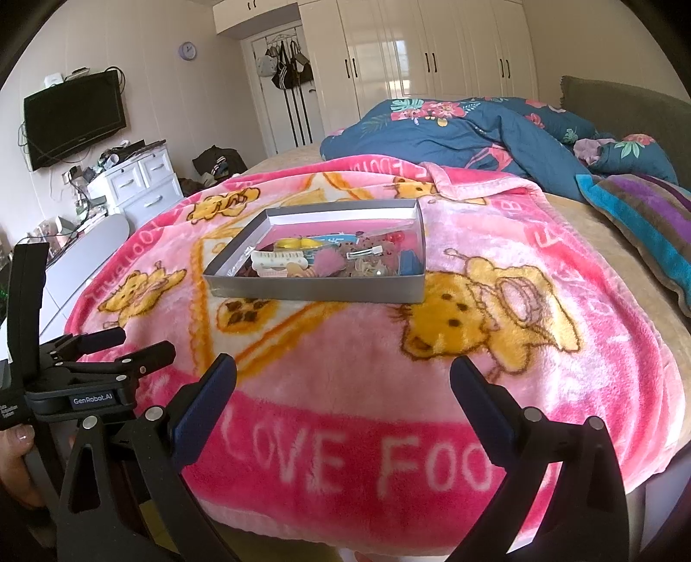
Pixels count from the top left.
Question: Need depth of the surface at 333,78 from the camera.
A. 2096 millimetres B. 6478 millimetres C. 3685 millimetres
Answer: A

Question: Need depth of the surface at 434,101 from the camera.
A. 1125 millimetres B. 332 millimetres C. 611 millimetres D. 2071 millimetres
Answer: C

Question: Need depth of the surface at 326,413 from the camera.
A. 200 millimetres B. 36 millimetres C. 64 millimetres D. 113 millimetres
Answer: A

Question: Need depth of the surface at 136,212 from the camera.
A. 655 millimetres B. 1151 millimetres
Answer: B

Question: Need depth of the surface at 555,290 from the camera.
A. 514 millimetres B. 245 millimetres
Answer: B

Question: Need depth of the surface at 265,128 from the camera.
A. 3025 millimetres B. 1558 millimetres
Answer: A

